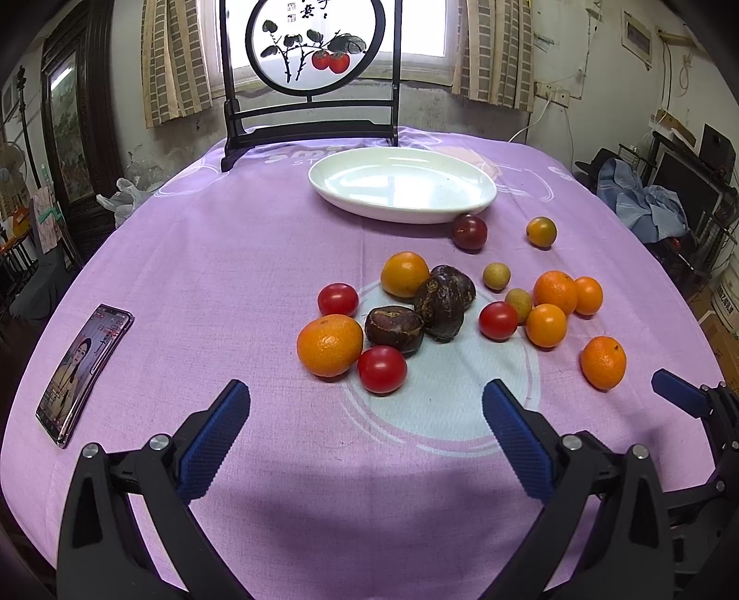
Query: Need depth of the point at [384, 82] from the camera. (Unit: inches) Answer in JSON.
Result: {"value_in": 34.6}
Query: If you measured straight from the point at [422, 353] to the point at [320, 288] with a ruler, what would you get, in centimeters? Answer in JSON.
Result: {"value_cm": 10.3}
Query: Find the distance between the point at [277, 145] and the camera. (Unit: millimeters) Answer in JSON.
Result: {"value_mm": 541}
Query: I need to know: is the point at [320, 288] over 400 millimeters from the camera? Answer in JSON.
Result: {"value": false}
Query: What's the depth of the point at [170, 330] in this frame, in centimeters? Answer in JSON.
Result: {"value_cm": 20.7}
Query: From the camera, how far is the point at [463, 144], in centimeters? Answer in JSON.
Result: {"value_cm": 53.1}
